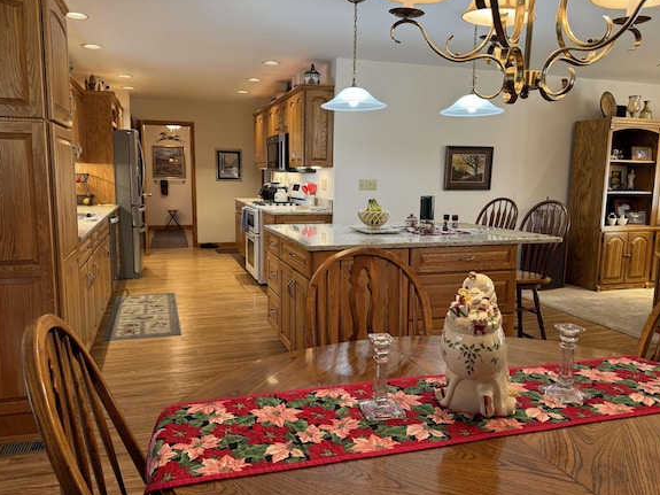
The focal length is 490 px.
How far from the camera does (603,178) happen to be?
545cm

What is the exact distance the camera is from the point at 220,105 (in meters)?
8.06

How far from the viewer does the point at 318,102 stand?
4.91 meters

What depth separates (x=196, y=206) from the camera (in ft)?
26.8

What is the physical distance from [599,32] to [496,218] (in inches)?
70.1

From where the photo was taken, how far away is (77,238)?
2.85 m

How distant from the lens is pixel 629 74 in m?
5.39

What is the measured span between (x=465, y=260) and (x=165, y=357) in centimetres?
212

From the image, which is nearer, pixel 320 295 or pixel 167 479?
pixel 167 479

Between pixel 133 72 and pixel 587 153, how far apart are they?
5.27m

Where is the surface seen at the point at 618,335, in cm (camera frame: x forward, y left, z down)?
(399, -232, 71)

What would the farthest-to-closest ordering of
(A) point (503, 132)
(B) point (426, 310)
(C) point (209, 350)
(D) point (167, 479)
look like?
(A) point (503, 132), (C) point (209, 350), (B) point (426, 310), (D) point (167, 479)

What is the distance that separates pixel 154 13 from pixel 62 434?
138 inches

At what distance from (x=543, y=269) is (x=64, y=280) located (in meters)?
3.12

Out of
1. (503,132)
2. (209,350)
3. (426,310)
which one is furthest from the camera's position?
(503,132)

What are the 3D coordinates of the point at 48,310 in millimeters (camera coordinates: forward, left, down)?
(2326, 1333, 299)

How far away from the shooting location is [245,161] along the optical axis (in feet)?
27.4

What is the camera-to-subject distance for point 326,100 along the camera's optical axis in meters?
4.91

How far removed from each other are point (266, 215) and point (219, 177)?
337 cm

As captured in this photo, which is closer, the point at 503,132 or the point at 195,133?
the point at 503,132

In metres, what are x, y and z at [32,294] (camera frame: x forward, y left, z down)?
(2.30, 1.39, 0.22)

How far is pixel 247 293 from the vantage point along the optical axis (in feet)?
16.9

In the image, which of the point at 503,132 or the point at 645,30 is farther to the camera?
the point at 503,132
